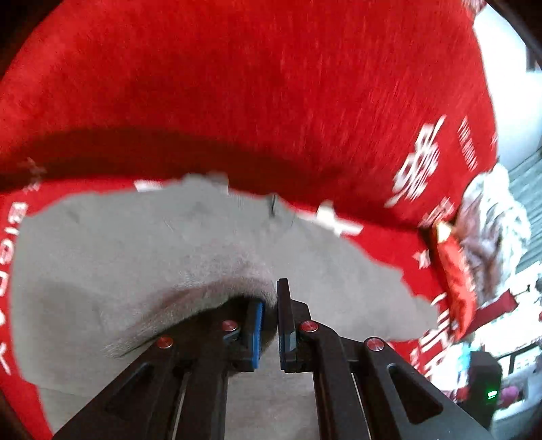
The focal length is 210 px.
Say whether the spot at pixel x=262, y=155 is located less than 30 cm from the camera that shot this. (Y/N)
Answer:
Y
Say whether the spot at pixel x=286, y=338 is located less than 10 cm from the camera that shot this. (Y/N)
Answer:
Y
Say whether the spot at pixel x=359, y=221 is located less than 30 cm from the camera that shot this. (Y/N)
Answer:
N
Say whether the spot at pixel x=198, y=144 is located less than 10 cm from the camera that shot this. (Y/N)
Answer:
N
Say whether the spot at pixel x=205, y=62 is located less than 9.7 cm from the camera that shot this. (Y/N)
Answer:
N
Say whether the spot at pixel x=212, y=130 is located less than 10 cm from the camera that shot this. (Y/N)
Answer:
N
